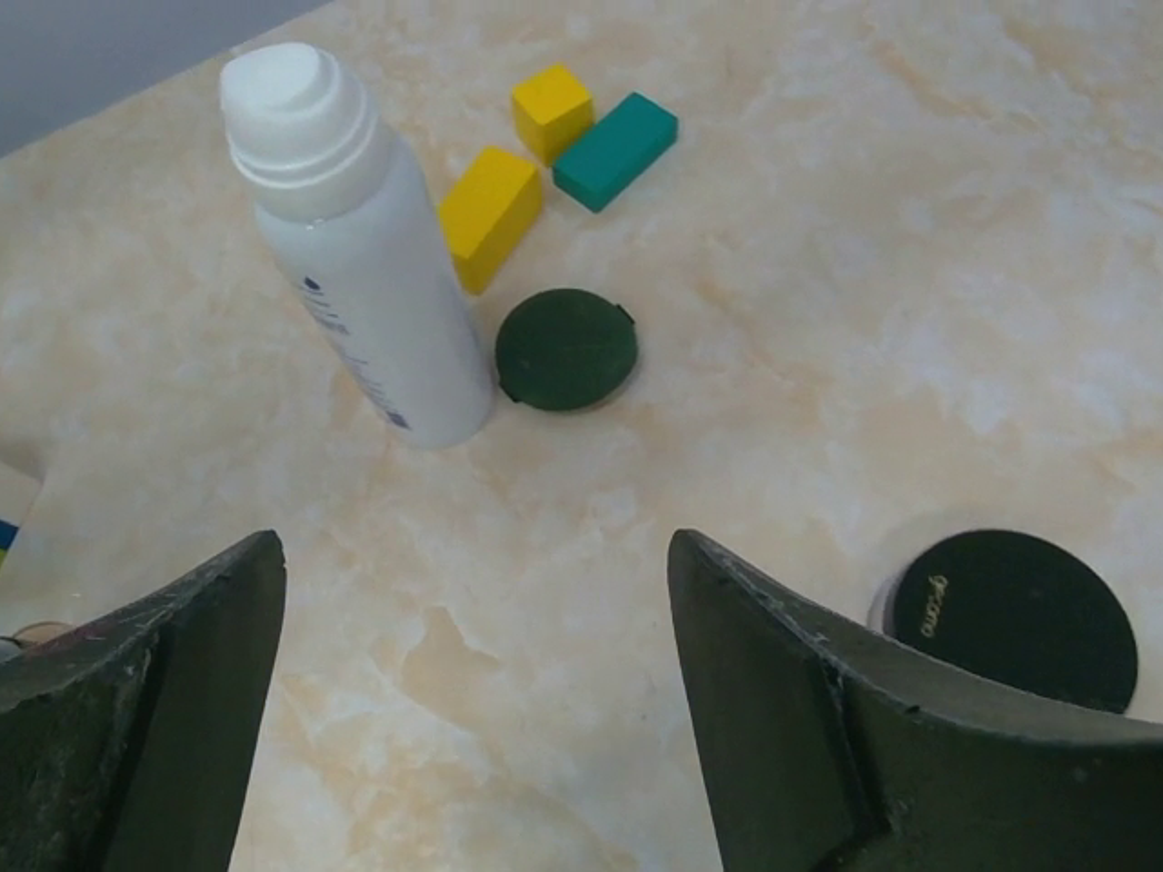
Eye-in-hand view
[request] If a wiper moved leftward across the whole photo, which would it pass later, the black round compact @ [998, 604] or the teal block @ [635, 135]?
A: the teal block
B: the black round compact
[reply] A
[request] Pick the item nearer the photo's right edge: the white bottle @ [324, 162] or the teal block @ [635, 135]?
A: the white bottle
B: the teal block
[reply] B
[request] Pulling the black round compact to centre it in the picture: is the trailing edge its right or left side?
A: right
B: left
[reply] A
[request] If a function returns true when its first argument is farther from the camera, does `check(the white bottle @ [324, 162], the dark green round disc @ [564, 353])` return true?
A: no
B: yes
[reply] A
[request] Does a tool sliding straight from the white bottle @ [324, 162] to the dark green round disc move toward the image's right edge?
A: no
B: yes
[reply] B
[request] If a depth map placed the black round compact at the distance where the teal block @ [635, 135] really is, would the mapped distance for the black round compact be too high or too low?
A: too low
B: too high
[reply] B
